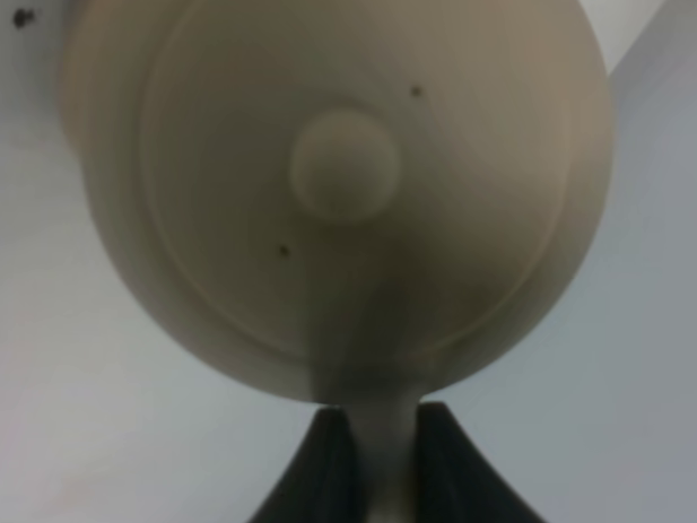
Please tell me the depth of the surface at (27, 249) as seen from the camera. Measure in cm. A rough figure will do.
22

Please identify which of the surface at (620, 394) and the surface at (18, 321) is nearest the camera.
surface at (18, 321)

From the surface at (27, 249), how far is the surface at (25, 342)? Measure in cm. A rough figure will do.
5

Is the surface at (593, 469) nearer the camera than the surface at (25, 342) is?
no

